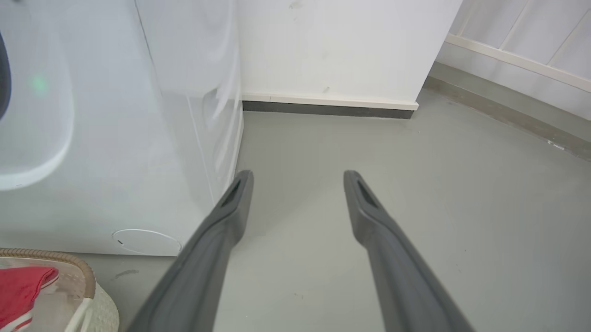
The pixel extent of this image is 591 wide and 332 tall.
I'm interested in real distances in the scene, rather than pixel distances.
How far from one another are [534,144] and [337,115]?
82.6 centimetres

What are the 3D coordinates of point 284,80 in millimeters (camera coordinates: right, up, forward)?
(-39, 305, 834)

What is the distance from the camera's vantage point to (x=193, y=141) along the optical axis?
0.998ft

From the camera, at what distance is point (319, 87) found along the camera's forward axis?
0.854 meters

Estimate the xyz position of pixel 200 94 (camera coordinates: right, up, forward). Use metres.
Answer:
(-0.136, 0.099, 0.327)

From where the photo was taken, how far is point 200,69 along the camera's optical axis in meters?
0.325

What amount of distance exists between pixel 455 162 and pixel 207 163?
81.2cm

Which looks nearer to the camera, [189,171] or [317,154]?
[189,171]

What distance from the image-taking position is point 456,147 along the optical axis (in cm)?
84.6

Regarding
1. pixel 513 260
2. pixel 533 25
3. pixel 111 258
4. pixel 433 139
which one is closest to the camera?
pixel 111 258

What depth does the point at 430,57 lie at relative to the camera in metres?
0.798

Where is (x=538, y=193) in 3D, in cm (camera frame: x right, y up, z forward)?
(78.1, -9.8, 69.8)

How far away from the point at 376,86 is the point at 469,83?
2.251 ft

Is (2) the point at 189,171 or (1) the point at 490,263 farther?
(1) the point at 490,263

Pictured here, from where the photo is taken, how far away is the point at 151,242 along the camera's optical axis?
1.331 ft

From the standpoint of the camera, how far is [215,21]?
39.9 centimetres

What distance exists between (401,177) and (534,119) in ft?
2.581

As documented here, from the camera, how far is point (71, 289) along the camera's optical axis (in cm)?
36.1

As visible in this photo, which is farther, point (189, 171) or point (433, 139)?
point (433, 139)

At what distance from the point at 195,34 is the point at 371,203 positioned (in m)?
0.325

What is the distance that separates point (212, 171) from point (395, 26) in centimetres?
73.0

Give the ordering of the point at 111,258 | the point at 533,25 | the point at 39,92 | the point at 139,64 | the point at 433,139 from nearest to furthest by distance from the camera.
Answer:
1. the point at 139,64
2. the point at 39,92
3. the point at 111,258
4. the point at 433,139
5. the point at 533,25

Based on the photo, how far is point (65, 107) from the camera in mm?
222
